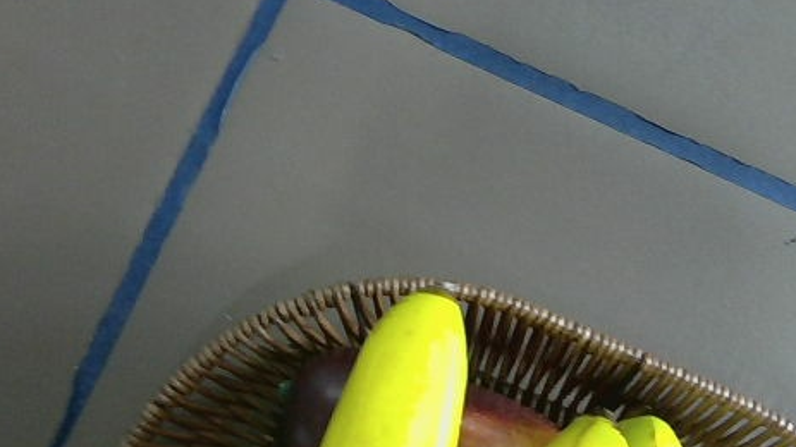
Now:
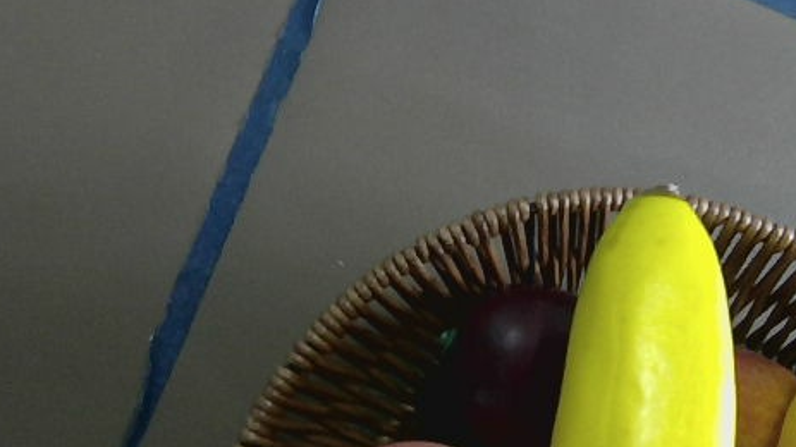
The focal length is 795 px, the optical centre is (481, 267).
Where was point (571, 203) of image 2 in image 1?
[383, 288]
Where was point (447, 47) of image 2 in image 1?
[327, 145]
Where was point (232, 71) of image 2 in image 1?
[154, 158]
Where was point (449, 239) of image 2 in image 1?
[284, 311]
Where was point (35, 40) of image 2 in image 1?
[5, 128]
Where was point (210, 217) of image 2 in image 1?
[129, 274]
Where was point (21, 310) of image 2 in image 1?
out of view
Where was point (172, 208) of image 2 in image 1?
[100, 266]
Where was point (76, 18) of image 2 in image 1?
[37, 112]
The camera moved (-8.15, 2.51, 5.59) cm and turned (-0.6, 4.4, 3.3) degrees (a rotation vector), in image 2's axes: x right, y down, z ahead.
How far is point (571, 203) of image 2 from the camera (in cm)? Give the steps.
In image 1: (383, 288)
Lens distortion: small
With the camera's turn undone = (383, 288) rotated by (0.6, -4.4, -3.3) degrees = (322, 287)
Parallax in x = 322 − 571 = -249 px
Pixels from centre = 322 − 481 = -159 px
Depth = (focal length × move right − pixels from centre × move ahead) ÷ parallax = (795 × (-8.15) − (-159) × 5.59) ÷ (-249) = (-6479.25 − (-888.81)) ÷ (-249) = -5590.44 ÷ (-249) = 22.5 cm
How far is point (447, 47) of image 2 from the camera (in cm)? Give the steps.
In image 1: (327, 145)
Lens distortion: small
With the camera's turn undone = (327, 145) rotated by (0.6, -4.4, -3.3) degrees = (255, 145)
Parallax in x = 255 − 447 = -192 px
Pixels from centre = 255 − 481 = -226 px
Depth = (focal length × move right − pixels from centre × move ahead) ÷ parallax = (795 × (-8.15) − (-226) × 5.59) ÷ (-192) = (-6479.25 − (-1263.34)) ÷ (-192) = -5215.91 ÷ (-192) = 27.2 cm
